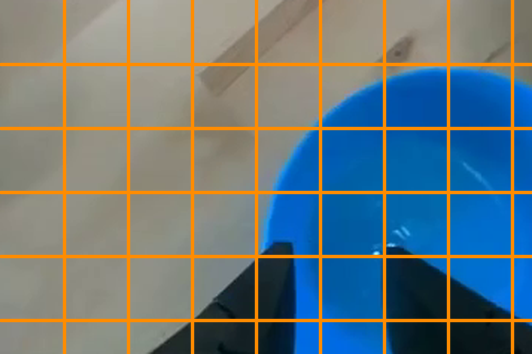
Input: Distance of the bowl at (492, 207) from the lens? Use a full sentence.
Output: The depth at the bowl at (492, 207) is 19.3 centimetres.
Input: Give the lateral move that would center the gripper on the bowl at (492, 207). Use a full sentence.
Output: I need to move sideways to line up with the bowl at (492, 207), and the move is 6.7 centimetres right.
